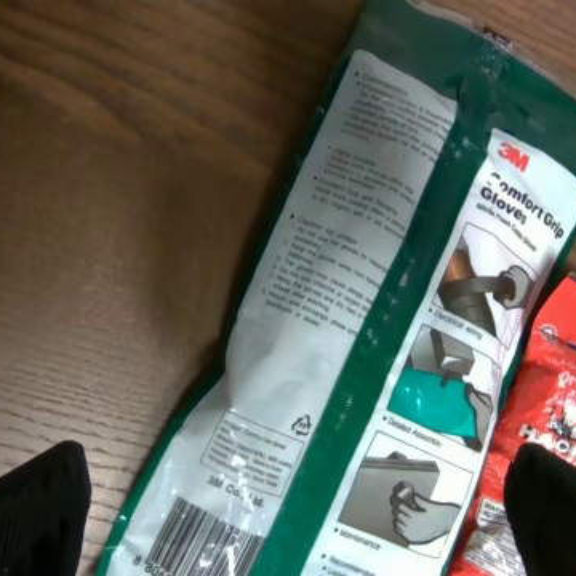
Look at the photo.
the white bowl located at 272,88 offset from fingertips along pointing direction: not found
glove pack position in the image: 386,322
